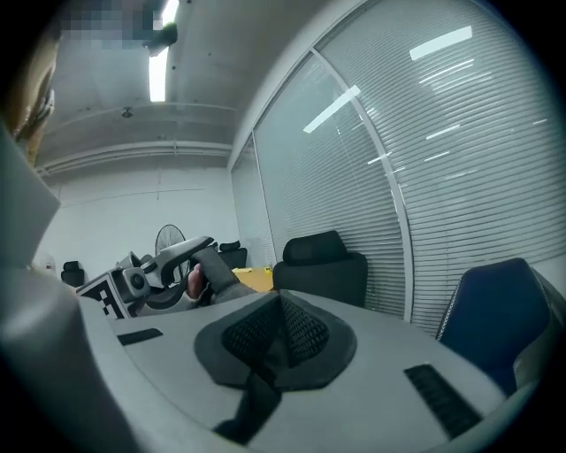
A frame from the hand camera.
Can you tell me whether the surface at [376, 192] or the chair at pixel [323, 261] is closer to the camera? Answer in a sentence. The surface at [376, 192] is closer to the camera.
Is the surface at [224, 268] nearer to the camera than the surface at [276, 232], or the other way round? Tell me briefly. The surface at [224, 268], by the look of it.
How far does the surface at [178, 134] lie from the point of view of this shot? Tell me briefly. Somewhere near 69.4 in.
Can you estimate how far the surface at [178, 134] is from the chair at pixel [323, 261]? Tell me briefly. About 117.0 in, straight-line.
How far back is the surface at [221, 220] relative to the surface at [289, 168], as seen by the camera? Tell me briefly. Something like 44.7 in.
Distance between the surface at [255, 283] and the surface at [221, 220] please
Tell me briefly. Roughly 63.1 in in a straight line.
